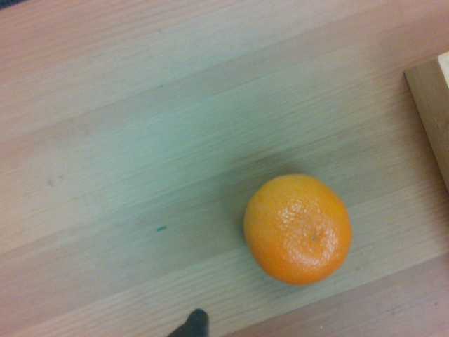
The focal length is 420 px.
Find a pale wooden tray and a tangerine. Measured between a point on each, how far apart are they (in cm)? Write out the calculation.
Pale wooden tray: pixel (429, 113), depth ≈ 22.1 cm
Tangerine: pixel (298, 229), depth ≈ 19.1 cm
Gap across the image ≈ 9.1 cm
Depth gap = 22.1 − 19.1 = 3.0 cm
Straight-line distance = √(gap across the image² + depth gap²) = √(9.1² + 3.0²) = 9.6 cm
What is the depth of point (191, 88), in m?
0.23
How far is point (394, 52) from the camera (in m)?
0.23
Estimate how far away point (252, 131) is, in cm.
23.2
